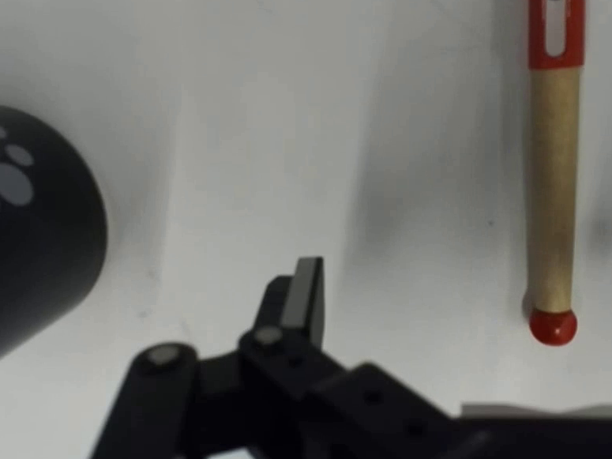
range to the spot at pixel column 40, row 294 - 7.1in
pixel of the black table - black table not found
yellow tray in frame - nope
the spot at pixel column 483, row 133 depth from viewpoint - 7.0in
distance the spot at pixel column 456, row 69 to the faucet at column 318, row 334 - faucet not found
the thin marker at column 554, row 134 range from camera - 6.4in
